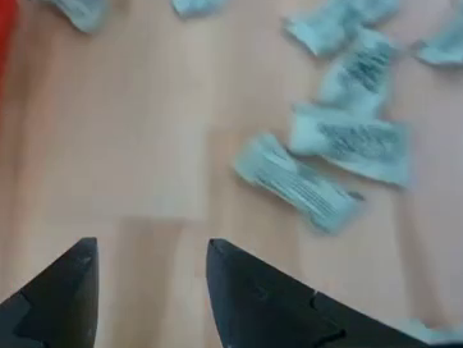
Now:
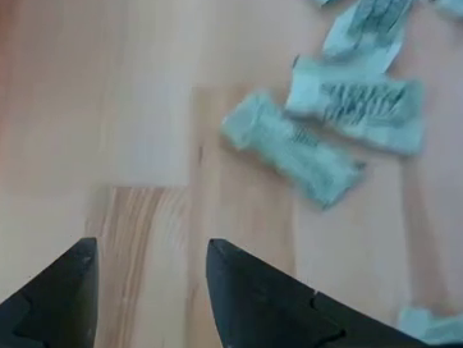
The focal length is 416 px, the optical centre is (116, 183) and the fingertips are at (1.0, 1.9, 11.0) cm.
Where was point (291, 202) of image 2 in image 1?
[297, 230]
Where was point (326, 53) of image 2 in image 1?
[321, 99]
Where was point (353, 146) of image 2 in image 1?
[350, 181]
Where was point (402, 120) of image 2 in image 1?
[392, 158]
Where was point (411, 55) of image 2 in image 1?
[396, 100]
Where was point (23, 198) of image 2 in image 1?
[59, 233]
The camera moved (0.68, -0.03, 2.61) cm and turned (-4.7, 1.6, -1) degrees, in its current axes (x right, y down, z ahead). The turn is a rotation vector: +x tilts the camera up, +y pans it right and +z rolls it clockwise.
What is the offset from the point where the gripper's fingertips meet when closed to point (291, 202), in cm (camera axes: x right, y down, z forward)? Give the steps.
Same point in image 1: (297, 230)
Lens distortion: small
Corrected for the turn = (297, 230) rotated by (4.7, -1.6, 1) degrees = (282, 198)
Parallax in x = 282 − 291 = -9 px, too small to triangulate
Depth ≈ 17.1 cm
Right of the camera = (x − centre x) × depth / focal length = (291 − 116) × 17.1 / 416 = 7.2 cm
Down from the camera = (y − centre y) × depth / focal length = (202 − 183) × 17.1 / 416 = 0.8 cm
From the fingertips = (right, down, depth) − fingertips = (7.2, 0.8, 17.1) − (1.0, 1.9, 11.0) = (6.2, -1.1, 6.1) cm
Between the fingers? no
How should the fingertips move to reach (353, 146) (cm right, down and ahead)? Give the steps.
Same point in image 1: (350, 181)
Lens distortion: small
Corrected for the turn = (350, 181) rotated by (4.7, -1.6, 1) degrees = (336, 151)
Parallax in x = 336 − 353 = -17 px
Pixels from centre = 336 − 116 = 220 px
Depth = (focal length × move right − pixels from centre × move ahead) / parallax = (416 × 0.68 − 220 × 2.61) / (-17) = (282.88 − 574.2) / (-17) = -291.32 / (-17) = 17.1 cm
Right of the camera ≈ 9.9 cm
Down from the camera ≈ -1.6 cm
From the fingertips = (right, down, depth) − fingertips = (9.9, -1.6, 17.1) − (1.0, 1.9, 11.0) = (8.9, -3.5, 6.1) cm
Between the fingers? no
